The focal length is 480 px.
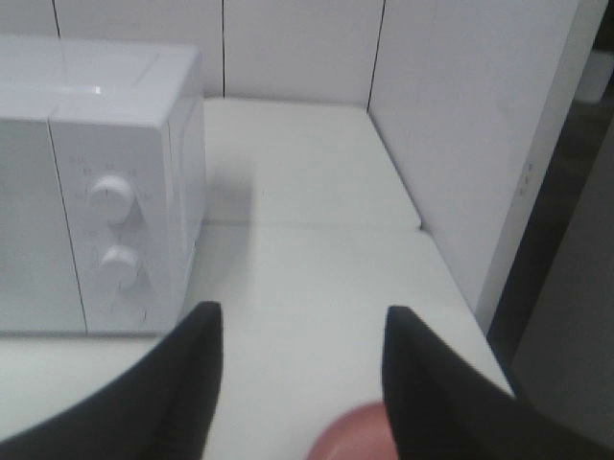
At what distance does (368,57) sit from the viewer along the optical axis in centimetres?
110.8

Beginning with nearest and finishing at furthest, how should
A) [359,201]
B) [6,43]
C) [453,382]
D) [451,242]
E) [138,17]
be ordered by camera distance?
[453,382]
[6,43]
[451,242]
[359,201]
[138,17]

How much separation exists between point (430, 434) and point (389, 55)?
1.010 metres

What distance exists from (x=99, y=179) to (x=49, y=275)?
0.126 meters

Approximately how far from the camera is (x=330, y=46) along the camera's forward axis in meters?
1.095

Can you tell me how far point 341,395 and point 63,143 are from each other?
0.359m

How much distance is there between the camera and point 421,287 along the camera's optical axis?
0.659m

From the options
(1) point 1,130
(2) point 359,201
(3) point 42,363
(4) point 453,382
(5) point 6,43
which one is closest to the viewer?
(4) point 453,382

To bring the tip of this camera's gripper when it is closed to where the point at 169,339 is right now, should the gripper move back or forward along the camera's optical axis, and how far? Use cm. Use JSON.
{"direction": "back", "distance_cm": 2.6}

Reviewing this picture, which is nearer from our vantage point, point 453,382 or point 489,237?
point 453,382

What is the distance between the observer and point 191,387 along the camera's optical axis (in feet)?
0.280

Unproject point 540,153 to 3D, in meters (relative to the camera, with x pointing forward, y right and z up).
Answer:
(0.511, 0.246, 0.062)

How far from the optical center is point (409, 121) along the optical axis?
34.81 inches

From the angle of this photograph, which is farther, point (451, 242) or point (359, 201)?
point (359, 201)

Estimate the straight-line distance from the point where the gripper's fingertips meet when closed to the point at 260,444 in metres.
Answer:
0.379

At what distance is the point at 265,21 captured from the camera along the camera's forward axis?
1059mm

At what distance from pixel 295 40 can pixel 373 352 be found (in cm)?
76.9

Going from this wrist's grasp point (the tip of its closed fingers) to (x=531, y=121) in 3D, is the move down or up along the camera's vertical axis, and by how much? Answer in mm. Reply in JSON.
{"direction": "up", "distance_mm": 128}

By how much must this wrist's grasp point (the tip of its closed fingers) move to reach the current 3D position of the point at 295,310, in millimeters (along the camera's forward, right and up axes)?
(482, -15, -91)

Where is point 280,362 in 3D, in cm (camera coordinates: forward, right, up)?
(53.0, -3.0, -16.5)

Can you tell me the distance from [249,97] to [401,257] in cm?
62.3

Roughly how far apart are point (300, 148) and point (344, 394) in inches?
23.32

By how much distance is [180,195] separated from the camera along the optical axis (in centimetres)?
52.2

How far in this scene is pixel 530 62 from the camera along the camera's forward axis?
51.6 centimetres

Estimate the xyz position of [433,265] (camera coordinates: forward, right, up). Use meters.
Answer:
(0.701, 0.182, -0.078)

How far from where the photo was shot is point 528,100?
51.5 cm
